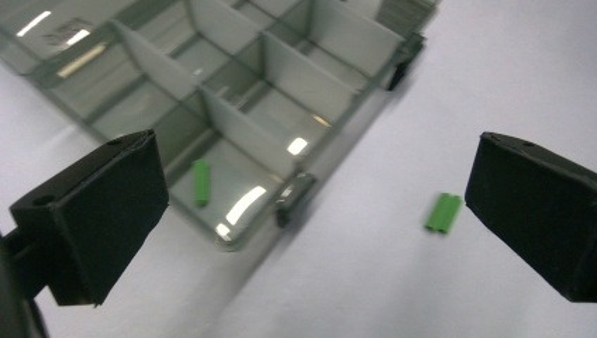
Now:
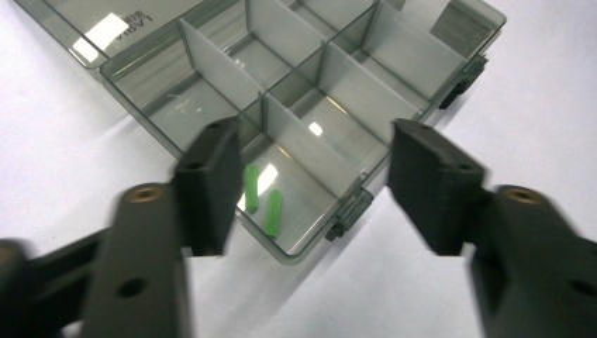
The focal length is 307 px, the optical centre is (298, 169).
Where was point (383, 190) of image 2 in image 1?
[335, 173]
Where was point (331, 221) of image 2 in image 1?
[272, 206]
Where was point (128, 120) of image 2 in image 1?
[74, 126]
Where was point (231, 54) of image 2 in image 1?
[176, 53]
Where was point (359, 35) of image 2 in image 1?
[303, 26]
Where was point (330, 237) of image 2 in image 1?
[279, 223]
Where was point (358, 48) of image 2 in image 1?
[304, 38]
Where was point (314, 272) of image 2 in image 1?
[268, 260]
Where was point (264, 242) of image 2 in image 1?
[203, 234]
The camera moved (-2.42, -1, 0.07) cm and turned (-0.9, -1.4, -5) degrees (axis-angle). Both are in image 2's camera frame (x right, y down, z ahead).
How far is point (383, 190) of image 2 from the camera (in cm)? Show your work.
In image 1: (335, 173)
Lens distortion: small
Without the rotation = (335, 173) rotated by (0.9, 1.4, 5) degrees = (342, 172)
Shift in x = 342 - 383 = -41 px
Pixels from centre = 342 - 298 = 44 px
Depth = (focal length * move right - pixels from centre * move ahead) / shift = (307 * (-2.42) - 44 * 0.07) / (-41) = (-742.94 - 3.08) / (-41) = -746.02 / (-41) = 18.2 cm
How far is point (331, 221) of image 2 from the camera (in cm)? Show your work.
In image 1: (272, 206)
Lens distortion: small
Without the rotation = (272, 206) rotated by (0.9, 1.4, 5) degrees = (277, 199)
Shift in x = 277 - 331 = -54 px
Pixels from centre = 277 - 298 = -21 px
Depth = (focal length * move right - pixels from centre * move ahead) / shift = (307 * (-2.42) - (-21) * 0.07) / (-54) = (-742.94 - (-1.47)) / (-54) = -741.47 / (-54) = 13.7 cm
